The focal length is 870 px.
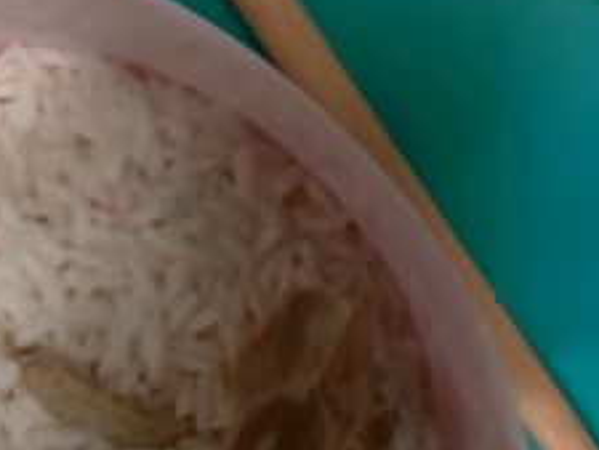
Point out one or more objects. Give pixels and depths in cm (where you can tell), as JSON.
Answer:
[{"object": "rice bowl", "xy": [35, 334], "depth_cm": 10.8}, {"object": "stick", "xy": [366, 142]}]

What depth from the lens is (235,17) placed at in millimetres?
123

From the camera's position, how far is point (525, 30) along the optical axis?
0.386ft

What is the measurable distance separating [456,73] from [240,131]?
0.035 meters

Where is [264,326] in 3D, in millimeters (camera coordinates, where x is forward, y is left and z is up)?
(99, 3, -11)

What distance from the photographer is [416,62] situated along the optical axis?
0.394 ft

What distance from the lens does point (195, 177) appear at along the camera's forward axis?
0.334 feet

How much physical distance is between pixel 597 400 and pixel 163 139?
0.240ft

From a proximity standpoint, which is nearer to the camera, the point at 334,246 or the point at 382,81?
the point at 334,246

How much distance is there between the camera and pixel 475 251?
12.3 cm

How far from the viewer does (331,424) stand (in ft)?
0.323

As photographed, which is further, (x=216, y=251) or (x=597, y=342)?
(x=597, y=342)

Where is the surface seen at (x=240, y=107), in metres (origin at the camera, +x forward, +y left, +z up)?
(0.100, 0.006, 0.013)

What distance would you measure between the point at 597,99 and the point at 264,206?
51mm

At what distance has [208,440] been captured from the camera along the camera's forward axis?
0.103m

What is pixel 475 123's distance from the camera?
12.1cm
